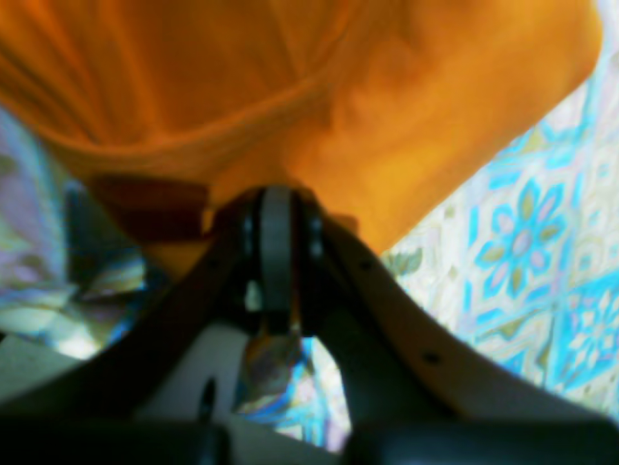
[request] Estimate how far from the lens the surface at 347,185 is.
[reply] Approx. 13.1 centimetres.
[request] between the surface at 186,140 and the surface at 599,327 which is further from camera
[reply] The surface at 599,327.
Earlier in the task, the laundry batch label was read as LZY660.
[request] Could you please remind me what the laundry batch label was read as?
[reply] The laundry batch label was read as LZY660.
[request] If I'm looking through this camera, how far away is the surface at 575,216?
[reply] Approx. 22.5 centimetres.
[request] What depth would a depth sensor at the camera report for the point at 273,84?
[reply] Approx. 11.8 centimetres.
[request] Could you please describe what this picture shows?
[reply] A blurry close-up shows a dark gripper at the bottom reaching over a piece of orange fabric, which lies on a surface with a blue and white floral tile-like pattern.
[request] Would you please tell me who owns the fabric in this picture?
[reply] I'm sorry, but the photo doesn't show who owns the fabric.
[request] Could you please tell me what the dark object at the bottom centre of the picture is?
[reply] A black gripper.
